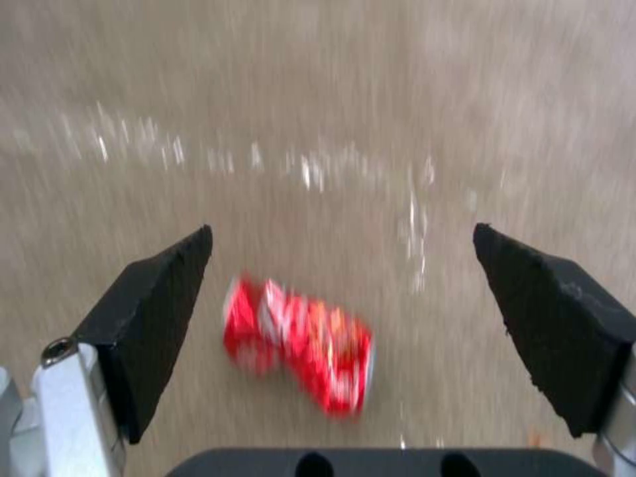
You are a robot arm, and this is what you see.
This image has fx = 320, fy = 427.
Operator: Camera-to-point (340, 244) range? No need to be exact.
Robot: 0.36 m.
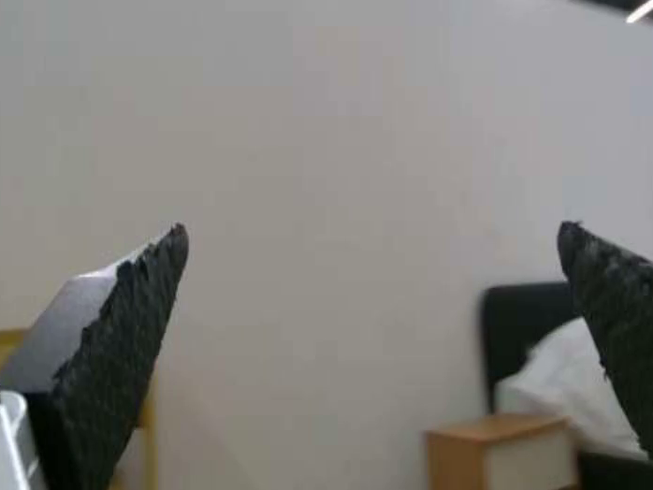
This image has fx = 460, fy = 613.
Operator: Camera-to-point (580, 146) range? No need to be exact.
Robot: 2.36 m.
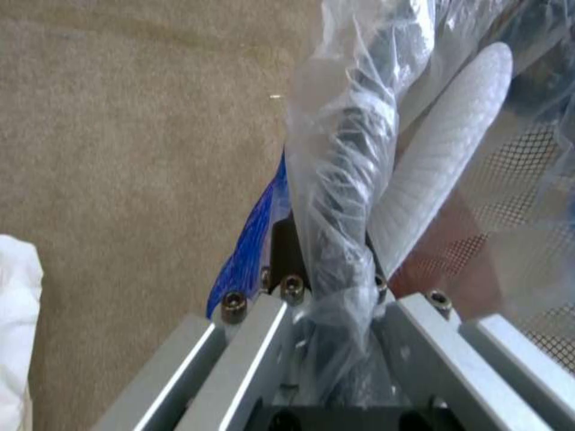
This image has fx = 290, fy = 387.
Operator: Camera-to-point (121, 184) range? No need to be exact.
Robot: 0.46 m.
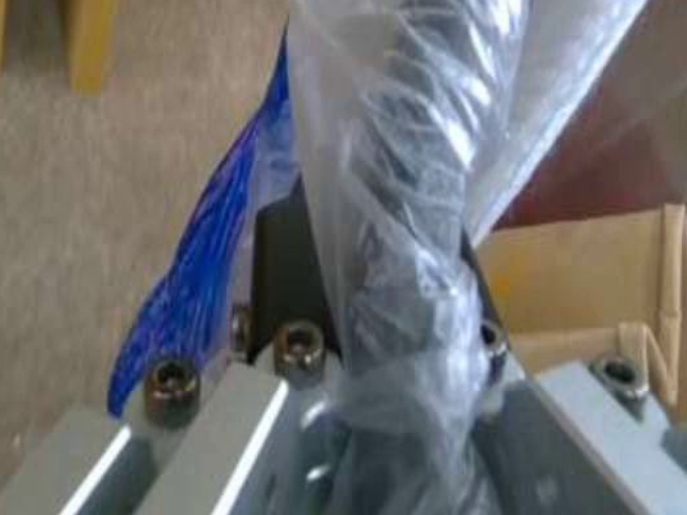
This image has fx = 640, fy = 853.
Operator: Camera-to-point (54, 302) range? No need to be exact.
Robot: 0.45 m.
